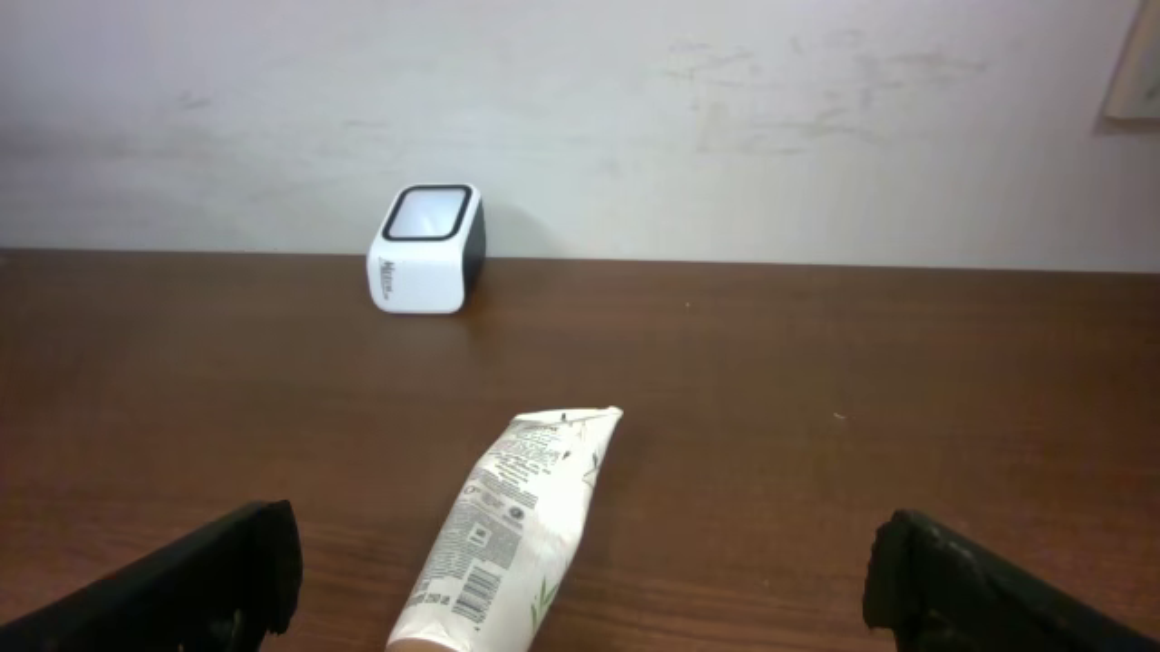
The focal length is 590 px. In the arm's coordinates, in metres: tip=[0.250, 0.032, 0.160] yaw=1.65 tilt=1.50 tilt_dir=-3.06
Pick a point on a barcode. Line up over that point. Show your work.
Barcode: pixel (481, 587)
Going straight down, the gripper lands: below the picture
Offset right in the picture: about -0.046 m
Offset up in the picture: about 0.090 m
Picture right, in the arm's axes = (cos(yaw), sin(yaw)) = (cos(1.65), sin(1.65)) = (-0.079, 0.997)
Picture up, in the arm's axes = (-sin(yaw), cos(yaw)) = (-0.997, -0.079)
Move = offset right * picture right + offset up * picture up = -0.046 * (-0.079, 0.997) + 0.090 * (-0.997, -0.079) = (-0.086, -0.053) m
Goal = tip + move = (0.250, 0.032) + (-0.086, -0.053) = (0.164, -0.021) m
Length of the move = sqrt((-0.086)^2 + (-0.053)^2) = 0.101 m
Lined up to begin with (within 0.02 m)? 0.101 >= 0.02, so no
